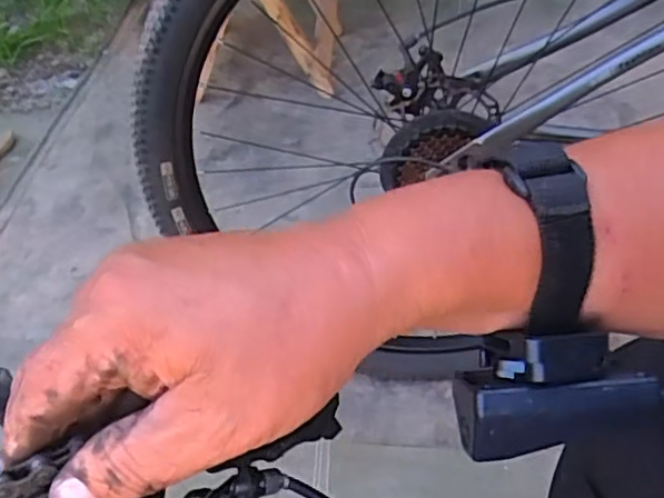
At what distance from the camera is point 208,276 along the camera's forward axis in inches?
8.35

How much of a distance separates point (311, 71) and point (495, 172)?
1248 millimetres

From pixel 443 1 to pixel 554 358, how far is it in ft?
4.866

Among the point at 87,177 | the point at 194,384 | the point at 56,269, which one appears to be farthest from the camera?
the point at 87,177

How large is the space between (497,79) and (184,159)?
1.133ft

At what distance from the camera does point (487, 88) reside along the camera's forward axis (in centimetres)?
75.5

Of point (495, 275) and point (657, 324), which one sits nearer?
point (495, 275)

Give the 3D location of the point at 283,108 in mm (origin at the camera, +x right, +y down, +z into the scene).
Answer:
(-101, -290, 1453)

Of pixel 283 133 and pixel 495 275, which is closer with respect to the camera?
pixel 495 275

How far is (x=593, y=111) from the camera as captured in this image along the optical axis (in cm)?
72.2

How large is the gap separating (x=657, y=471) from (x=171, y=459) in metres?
0.258

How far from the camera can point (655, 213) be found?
0.247m

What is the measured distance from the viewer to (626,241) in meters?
0.246

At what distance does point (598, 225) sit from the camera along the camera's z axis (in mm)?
245

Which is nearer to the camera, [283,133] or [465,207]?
[465,207]

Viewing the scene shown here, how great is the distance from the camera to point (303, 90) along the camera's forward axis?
1.571 metres

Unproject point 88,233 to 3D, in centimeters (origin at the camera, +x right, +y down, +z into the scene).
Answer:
(-41.4, -2.6, 119.5)

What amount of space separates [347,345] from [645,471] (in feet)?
0.711

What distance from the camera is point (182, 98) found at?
2.311 ft

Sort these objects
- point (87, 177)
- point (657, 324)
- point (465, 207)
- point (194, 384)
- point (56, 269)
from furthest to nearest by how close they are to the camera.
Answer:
point (87, 177) > point (56, 269) > point (657, 324) > point (465, 207) > point (194, 384)

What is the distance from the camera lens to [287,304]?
21.2 centimetres

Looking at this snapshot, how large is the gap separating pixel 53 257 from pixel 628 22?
0.910m

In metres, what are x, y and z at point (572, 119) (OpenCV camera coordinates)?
(0.250, -0.135, 0.734)
